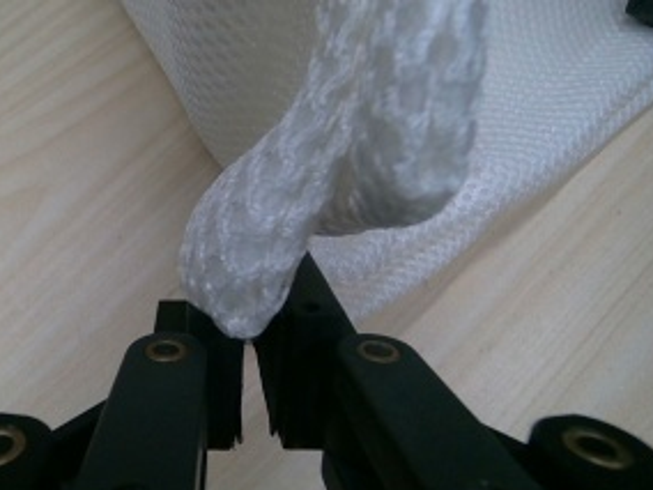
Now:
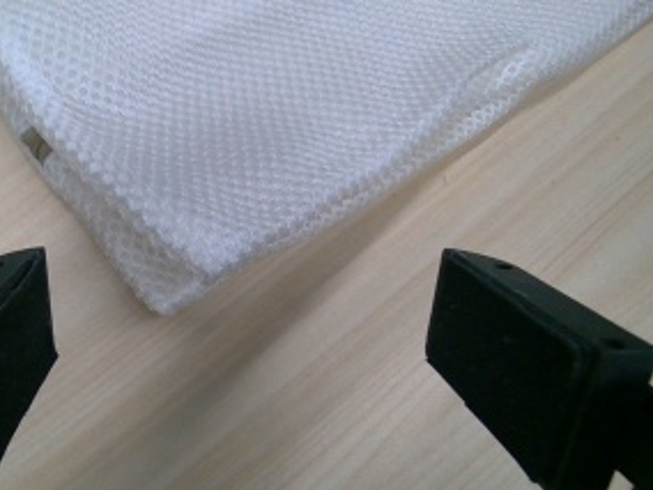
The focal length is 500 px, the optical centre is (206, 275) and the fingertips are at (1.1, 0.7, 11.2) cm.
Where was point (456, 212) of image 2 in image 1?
[444, 320]
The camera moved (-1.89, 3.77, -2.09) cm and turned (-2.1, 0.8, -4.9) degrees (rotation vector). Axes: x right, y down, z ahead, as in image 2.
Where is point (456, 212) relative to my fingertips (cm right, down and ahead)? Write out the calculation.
In image 1: (444, 320)
Lens distortion: small
Without the rotation = (444, 320) rotated by (2.1, -0.8, 4.9) degrees = (431, 321)
Disparity in y = 321 - 212 = 109 px
Pixels from centre = 321 - 275 = 46 px
Depth = (focal length × move down - pixels from centre × move ahead) / disparity = (500 × 3.77 - 46 × (-2.09)) / 109 = (1885 - (-96.14)) / 109 = 1981.14 / 109 = 18.2 cm
Right of the camera = (x - centre x) × depth / focal length = (456 - 206) × 18.2 / 500 = 9.1 cm
Down from the camera = (y - centre y) × depth / focal length = (212 - 275) × 18.2 / 500 = -2.3 cm
From the fingertips = (right, down, depth) - fingertips = (9.1, -2.3, 18.2) - (1.1, 0.7, 11.2) = (8.0, -3.0, 7.0) cm
Between the fingers? no
